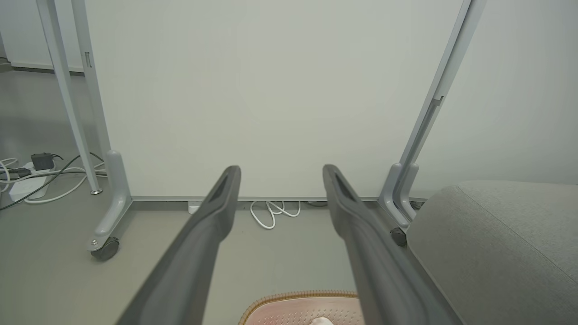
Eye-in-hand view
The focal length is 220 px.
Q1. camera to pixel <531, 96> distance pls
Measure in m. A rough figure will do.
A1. 0.77

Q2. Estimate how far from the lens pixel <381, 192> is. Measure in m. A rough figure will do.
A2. 0.89

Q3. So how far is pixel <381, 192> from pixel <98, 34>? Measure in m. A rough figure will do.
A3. 1.01

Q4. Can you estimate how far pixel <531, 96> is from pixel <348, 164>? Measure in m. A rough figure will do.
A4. 0.73

